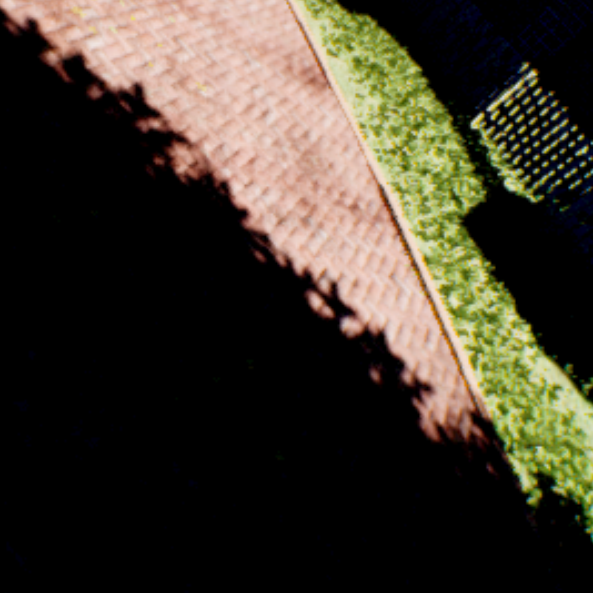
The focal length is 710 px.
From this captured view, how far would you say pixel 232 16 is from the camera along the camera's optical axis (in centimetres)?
937

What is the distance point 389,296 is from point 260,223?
73.9 inches

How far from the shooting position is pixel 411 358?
7874 mm

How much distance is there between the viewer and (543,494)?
8603 millimetres

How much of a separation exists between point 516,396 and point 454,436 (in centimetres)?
180

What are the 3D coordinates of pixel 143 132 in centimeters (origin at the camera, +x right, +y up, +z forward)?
(-145, 157, 642)

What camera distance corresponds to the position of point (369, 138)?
34.2ft

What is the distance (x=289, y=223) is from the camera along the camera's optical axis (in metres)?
7.50

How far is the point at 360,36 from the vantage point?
1265 centimetres

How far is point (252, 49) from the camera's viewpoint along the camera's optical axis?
30.2 feet

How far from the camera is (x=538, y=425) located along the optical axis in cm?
926

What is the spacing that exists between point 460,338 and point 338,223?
208 centimetres

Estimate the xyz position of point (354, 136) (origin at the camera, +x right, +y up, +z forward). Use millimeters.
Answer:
(720, 2251, 9943)

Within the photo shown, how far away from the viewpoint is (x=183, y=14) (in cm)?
832

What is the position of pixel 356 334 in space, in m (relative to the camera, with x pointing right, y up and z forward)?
(0.51, -0.31, 7.33)

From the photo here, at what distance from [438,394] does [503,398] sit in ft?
4.36
